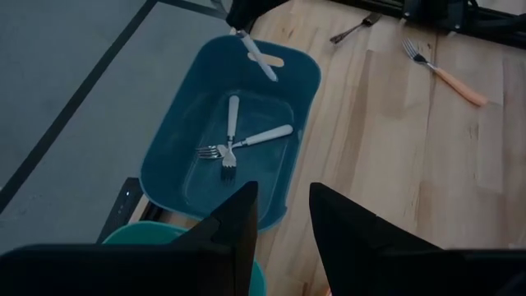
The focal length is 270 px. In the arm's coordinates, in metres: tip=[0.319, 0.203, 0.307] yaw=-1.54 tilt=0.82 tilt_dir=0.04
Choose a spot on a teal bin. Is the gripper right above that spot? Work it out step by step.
Teal bin: at (146, 233)
Going straight down, the gripper lands at: (276, 262)
Offset right in the image ≈ -0.153 m
Offset up in the image ≈ 0.024 m
Image right, in the arm's axes = (cos(yaw), sin(yaw)) = (cos(-1.54), sin(-1.54)) = (0.031, -1.000)
Image up, in the arm's axes = (-sin(yaw), cos(yaw)) = (1.000, 0.031)
Move = offset right · image right + offset up · image up = -0.153 · (0.031, -1.000) + 0.024 · (1.000, 0.031) = (0.019, 0.154) m
Target = tip + move = (0.319, 0.203) + (0.019, 0.154) = (0.338, 0.357) m
Length of the move = √(0.019² + 0.154²) = 0.155 m
Lined up (within 0.02 m)? 0.155 ≥ 0.02, so no
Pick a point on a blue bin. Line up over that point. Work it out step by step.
Blue bin: at (183, 187)
Going straight down, the gripper lands at: (276, 262)
Offset right in the image ≈ -0.146 m
Offset up in the image ≈ 0.109 m
Image right, in the arm's axes = (cos(yaw), sin(yaw)) = (cos(-1.54), sin(-1.54)) = (0.031, -1.000)
Image up, in the arm's axes = (-sin(yaw), cos(yaw)) = (1.000, 0.031)
Move = offset right · image right + offset up · image up = -0.146 · (0.031, -1.000) + 0.109 · (1.000, 0.031) = (0.104, 0.149) m
Target = tip + move = (0.319, 0.203) + (0.104, 0.149) = (0.423, 0.352) m
Length of the move = √(0.104² + 0.149²) = 0.182 m
Already lined up (within 0.02 m)? 0.182 ≥ 0.02, so no
